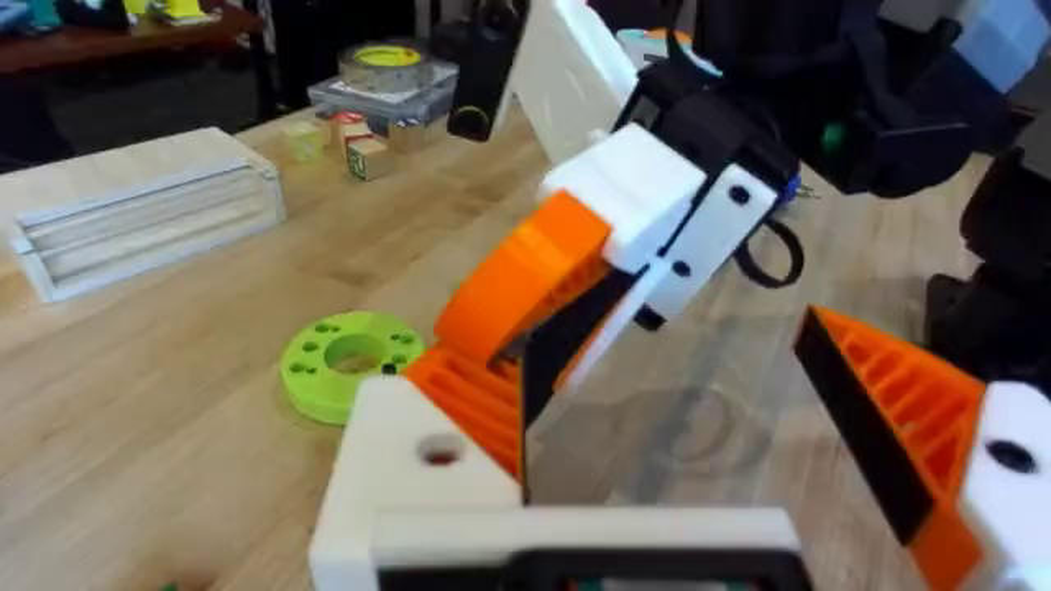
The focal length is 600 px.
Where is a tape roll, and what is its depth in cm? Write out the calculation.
Position in the image: (381, 66)
Edge pixels: (339, 71), (431, 65)
Apparent span = √((431 - 339)² + (71 - 65)²) = 92 px
Physical span ≈ 10.9 cm
Distance from the camera = focal length · physical span / apparent span = 600 · 10.9 / 92 = 71.1 cm
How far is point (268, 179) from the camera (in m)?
0.500
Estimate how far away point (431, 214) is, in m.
0.561
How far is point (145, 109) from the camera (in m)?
2.812
